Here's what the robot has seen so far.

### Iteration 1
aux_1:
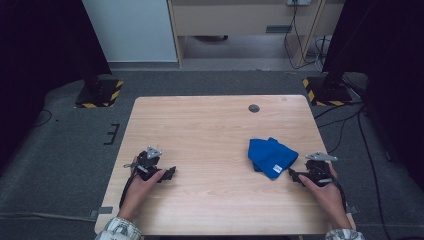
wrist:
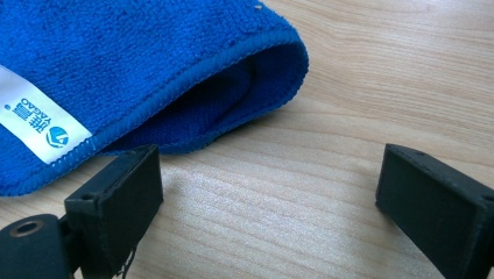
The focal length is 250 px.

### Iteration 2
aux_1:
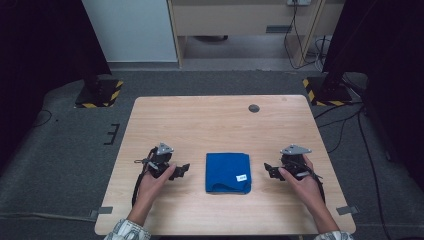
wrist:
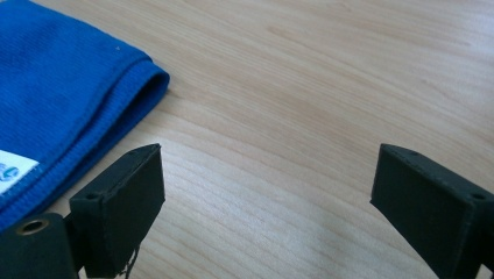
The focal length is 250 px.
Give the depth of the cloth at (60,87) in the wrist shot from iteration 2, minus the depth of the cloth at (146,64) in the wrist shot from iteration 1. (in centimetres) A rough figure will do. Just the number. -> 5
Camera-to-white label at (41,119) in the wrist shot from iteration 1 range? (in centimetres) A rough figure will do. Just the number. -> 10
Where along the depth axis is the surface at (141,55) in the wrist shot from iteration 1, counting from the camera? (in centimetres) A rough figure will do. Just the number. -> 10
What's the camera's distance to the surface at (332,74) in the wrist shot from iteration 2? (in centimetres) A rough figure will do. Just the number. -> 17
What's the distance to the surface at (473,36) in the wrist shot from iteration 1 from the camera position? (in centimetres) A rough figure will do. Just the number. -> 14
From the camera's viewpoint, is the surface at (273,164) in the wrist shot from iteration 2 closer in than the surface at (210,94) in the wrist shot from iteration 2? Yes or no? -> yes
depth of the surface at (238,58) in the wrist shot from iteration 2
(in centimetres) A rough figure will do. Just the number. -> 18
